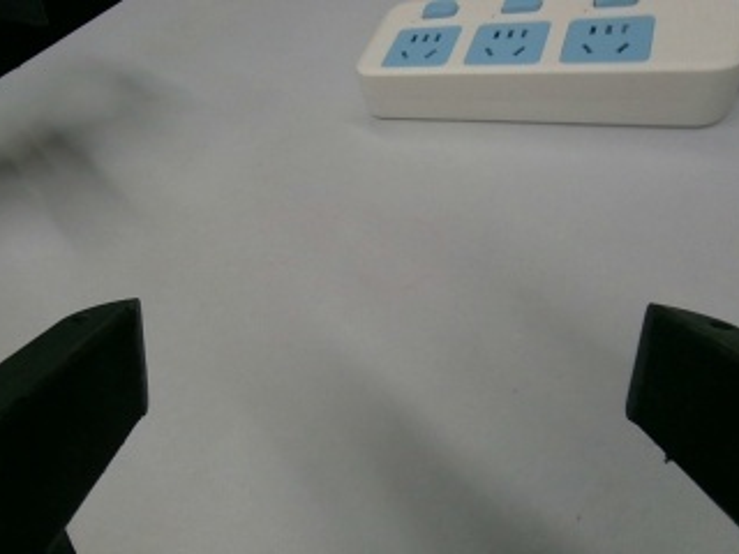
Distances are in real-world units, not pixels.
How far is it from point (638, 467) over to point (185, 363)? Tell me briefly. Somewhere around 0.175m.
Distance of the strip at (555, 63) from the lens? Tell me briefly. Estimated at 0.223m.
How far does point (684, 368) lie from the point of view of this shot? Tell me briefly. 0.082m from the camera.
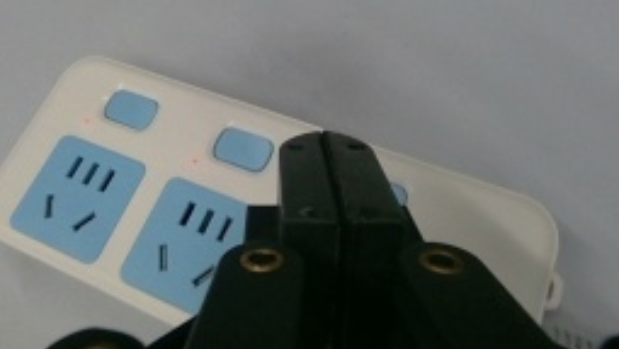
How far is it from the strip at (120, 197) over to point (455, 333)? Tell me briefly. Somewhere around 0.124m.
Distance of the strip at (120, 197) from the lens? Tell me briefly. Estimated at 0.159m.
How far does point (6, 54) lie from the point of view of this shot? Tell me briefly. 0.220m from the camera.
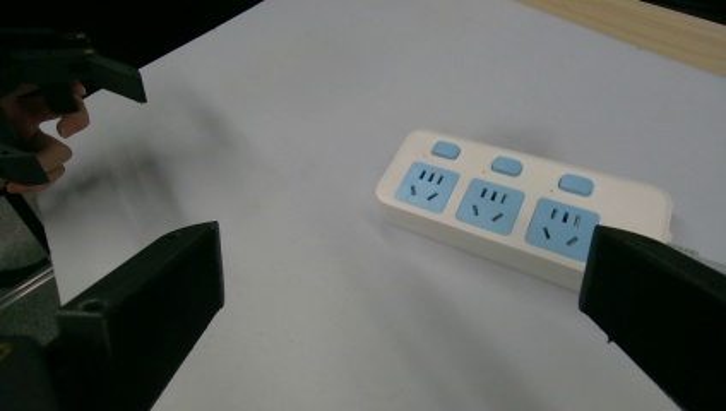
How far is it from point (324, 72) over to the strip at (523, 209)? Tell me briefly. Somewhere around 0.252m.
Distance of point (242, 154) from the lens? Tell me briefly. Estimated at 0.344m.
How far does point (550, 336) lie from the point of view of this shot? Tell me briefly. 0.210m from the camera.
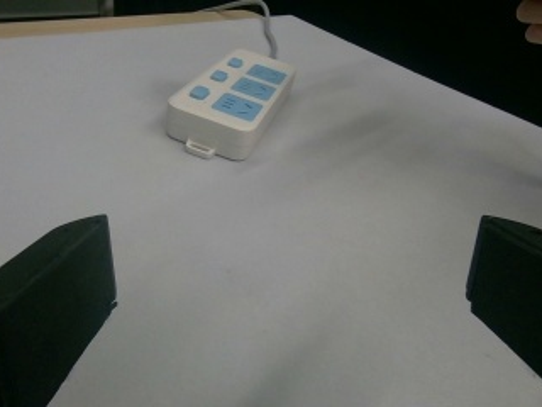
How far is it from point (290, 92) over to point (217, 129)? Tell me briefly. Somewhere around 0.162m.
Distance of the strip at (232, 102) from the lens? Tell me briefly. Estimated at 0.294m.
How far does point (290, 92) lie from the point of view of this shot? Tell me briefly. 0.405m from the camera.
